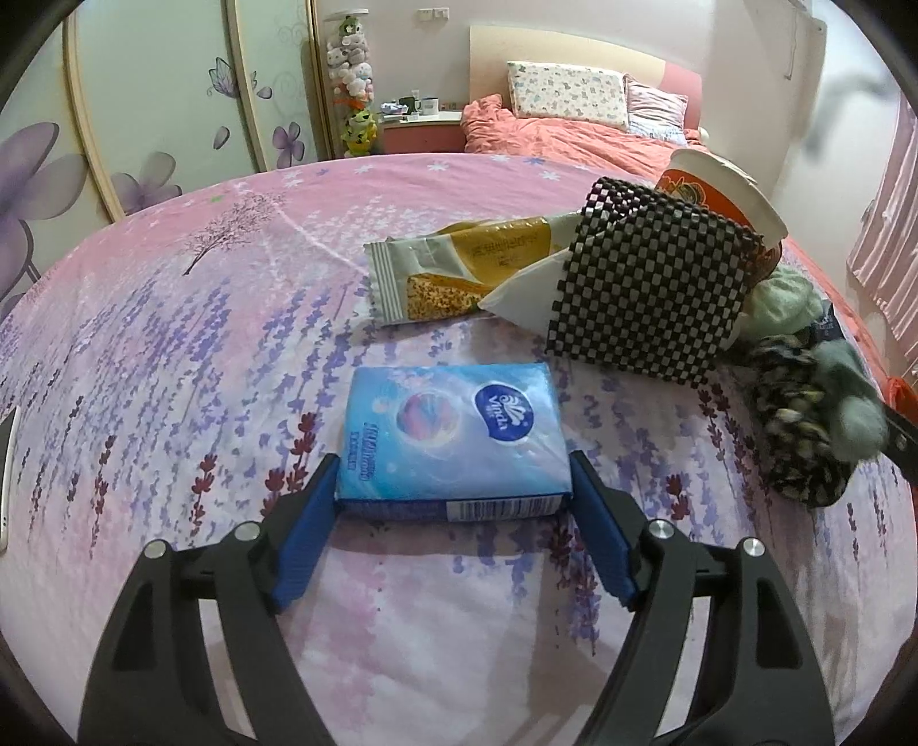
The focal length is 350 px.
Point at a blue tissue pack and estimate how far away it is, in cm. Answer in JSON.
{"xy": [451, 445], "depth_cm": 11.7}
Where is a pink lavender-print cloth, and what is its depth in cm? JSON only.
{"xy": [172, 368], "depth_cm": 15.2}
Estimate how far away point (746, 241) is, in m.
0.095
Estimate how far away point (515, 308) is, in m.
0.158
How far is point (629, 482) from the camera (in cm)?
12.0
